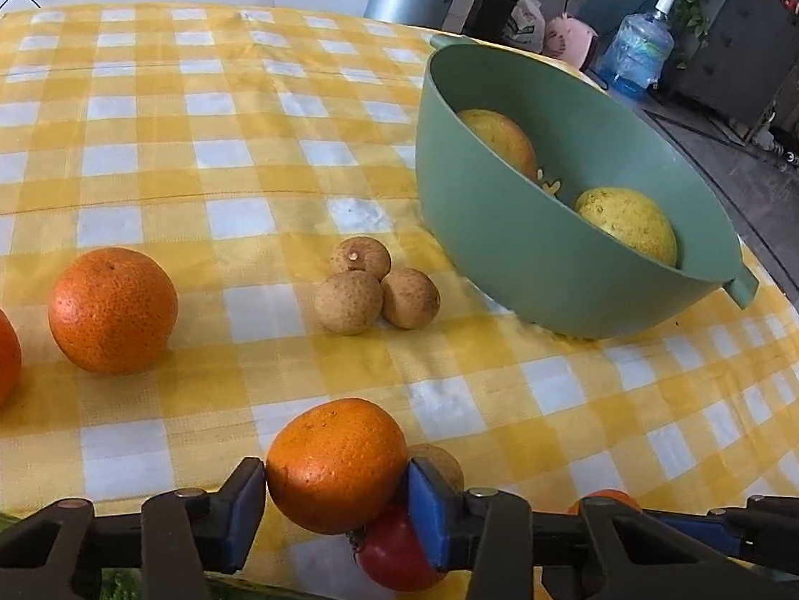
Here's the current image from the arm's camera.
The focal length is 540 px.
<question>Suppose you skip the tomato located at [396, 557] except when it is nearer the camera than the longans. Do you skip the tomato located at [396, 557]?</question>
<answer>no</answer>
<question>Adding atmospheric haze in post, where far objects fade toward gray, which of the tomato located at [396, 557] or the longans would fade more toward gray?</question>
<answer>the longans</answer>
<question>In a top-to-bottom list of what's in the photo, would the tomato located at [396, 557] be placed after the longans?</question>
<answer>yes</answer>
